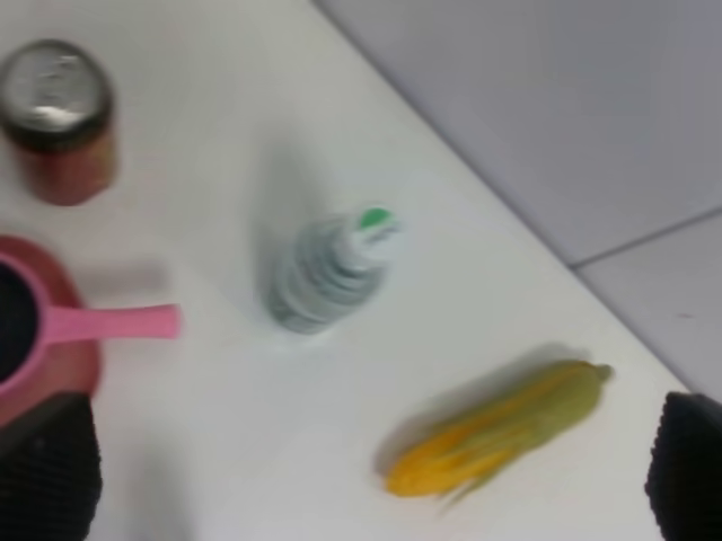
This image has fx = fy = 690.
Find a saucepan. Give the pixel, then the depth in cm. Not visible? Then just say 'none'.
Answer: (108, 322), 36.4 cm
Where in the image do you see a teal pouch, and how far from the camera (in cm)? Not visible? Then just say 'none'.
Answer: none
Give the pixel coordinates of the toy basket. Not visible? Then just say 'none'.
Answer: none
